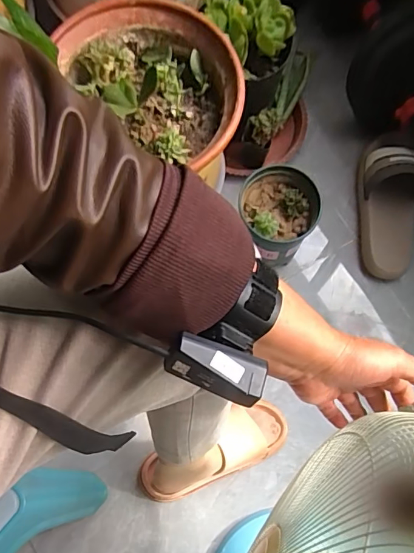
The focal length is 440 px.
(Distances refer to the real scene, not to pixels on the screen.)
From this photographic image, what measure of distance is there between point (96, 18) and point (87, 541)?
0.787 m

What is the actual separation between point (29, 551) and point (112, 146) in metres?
0.691

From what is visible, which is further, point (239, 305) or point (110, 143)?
point (239, 305)

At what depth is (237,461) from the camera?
0.671m

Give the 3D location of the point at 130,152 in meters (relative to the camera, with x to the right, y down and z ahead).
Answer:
(-0.041, -0.057, 0.271)

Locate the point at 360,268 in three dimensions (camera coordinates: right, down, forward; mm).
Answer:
(293, 7, 887)

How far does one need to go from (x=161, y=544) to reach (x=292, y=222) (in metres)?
0.594

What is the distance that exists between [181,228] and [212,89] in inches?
20.40

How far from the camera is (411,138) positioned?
93.7 centimetres

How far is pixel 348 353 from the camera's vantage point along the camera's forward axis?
0.348 m

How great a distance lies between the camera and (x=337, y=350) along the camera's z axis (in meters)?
0.348

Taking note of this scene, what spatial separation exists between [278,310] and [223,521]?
52.5 cm

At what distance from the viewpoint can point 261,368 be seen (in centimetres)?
30.8

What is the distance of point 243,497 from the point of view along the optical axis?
0.687 meters

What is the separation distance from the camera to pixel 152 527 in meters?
0.666

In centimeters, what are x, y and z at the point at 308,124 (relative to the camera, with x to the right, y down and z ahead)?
(20.2, -26.3, 102.5)

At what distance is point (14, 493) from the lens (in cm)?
45.2

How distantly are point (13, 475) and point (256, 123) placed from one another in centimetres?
72.8

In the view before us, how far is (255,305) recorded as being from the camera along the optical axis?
310 millimetres
